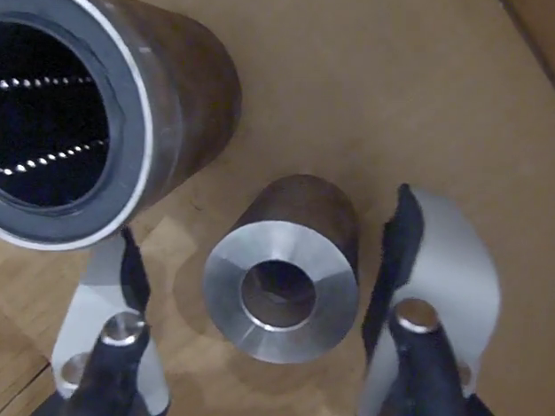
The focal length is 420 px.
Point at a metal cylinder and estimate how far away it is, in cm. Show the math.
Pixel: (278, 284)
Opposite edges: (205, 268), (357, 269)
Size in pixels = √((357 − 205)² + (269 − 268)²) = 152 px
Actual size ≈ 3.7 cm
Depth = focal length × actual size ÷ size in pixels = 420 × 3.7 ÷ 152 = 10.2 cm
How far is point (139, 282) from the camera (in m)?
0.105
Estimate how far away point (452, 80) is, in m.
0.122
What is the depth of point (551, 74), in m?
0.117
